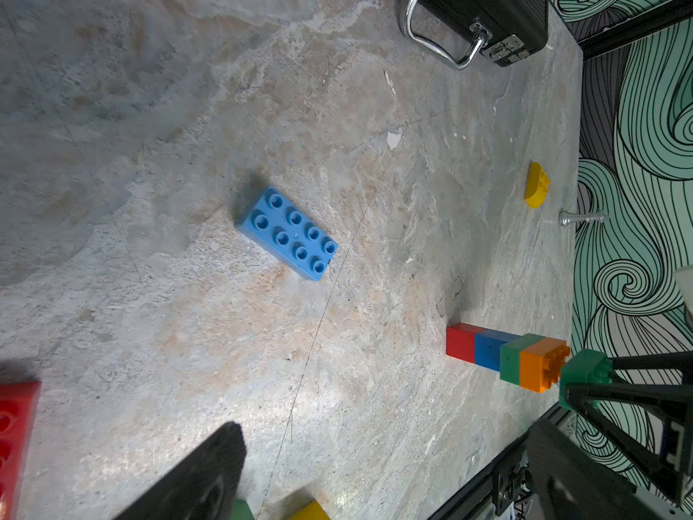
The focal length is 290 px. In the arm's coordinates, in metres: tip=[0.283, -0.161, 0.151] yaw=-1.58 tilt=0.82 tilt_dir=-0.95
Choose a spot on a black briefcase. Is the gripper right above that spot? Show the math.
Black briefcase: pixel (502, 26)
Spot straight below the gripper: (251, 340)
Error right in the picture ≈ 0.252 m
Error up in the picture ≈ 0.293 m
Picture right, in the arm's axes = (cos(yaw), sin(yaw)) = (cos(-1.58), sin(-1.58)) = (-0.009, -1.000)
Picture up, in the arm's axes = (-sin(yaw), cos(yaw)) = (1.000, -0.009)
Move = error right * picture right + error up * picture up = 0.252 * (-0.009, -1.000) + 0.293 * (1.000, -0.009) = (0.291, -0.255) m
Target = tip + move = (0.283, -0.161) + (0.291, -0.255) = (0.574, -0.416) m
Length of the move = sqrt(0.291^2 + (-0.255)^2) = 0.387 m
Lined up (within 0.02 m)? 0.387 >= 0.02, so no
